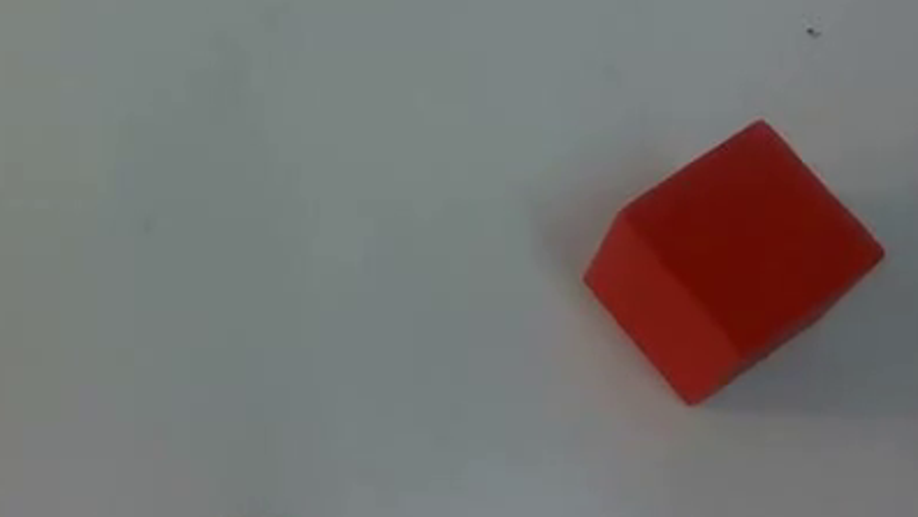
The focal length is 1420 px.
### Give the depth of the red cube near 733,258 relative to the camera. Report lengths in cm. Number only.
36.0

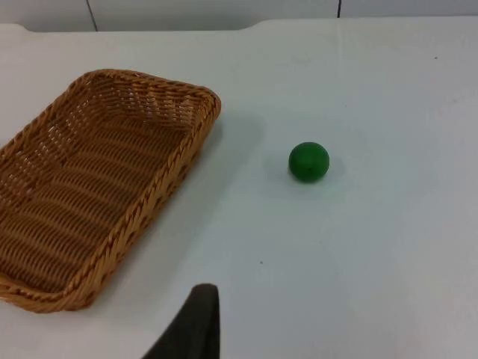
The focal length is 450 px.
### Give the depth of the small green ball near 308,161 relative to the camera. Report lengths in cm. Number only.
47.7

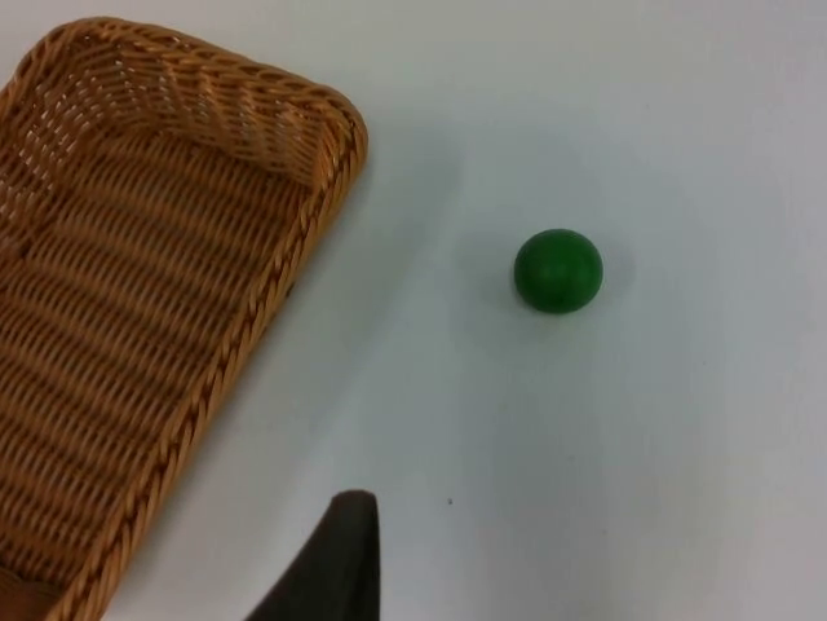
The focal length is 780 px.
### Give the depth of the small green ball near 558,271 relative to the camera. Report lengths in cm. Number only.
38.2

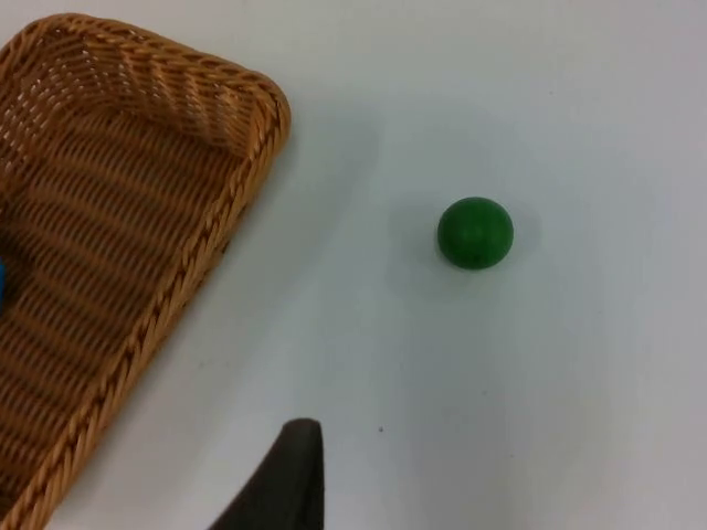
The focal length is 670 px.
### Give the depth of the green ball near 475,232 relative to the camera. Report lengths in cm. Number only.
38.3

